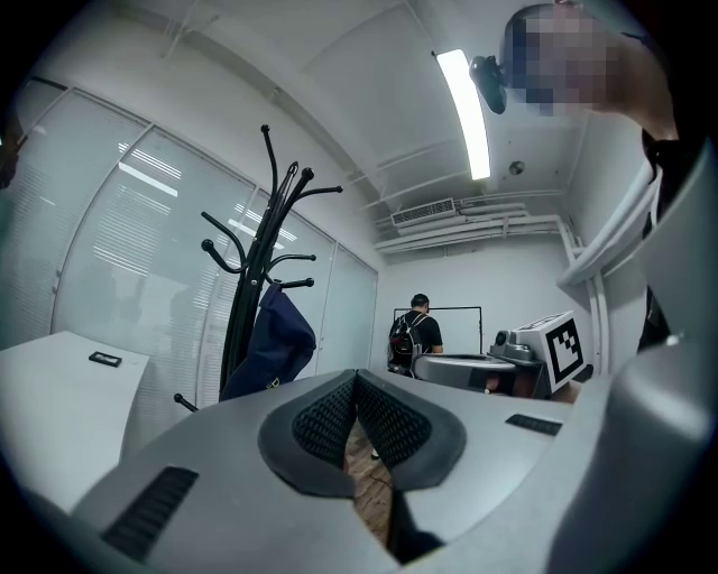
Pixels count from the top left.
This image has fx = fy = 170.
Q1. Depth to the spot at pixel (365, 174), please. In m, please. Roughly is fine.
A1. About 2.0 metres.

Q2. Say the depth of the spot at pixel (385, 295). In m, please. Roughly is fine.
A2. About 2.7 metres.

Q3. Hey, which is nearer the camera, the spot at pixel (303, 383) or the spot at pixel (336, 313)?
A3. The spot at pixel (303, 383).

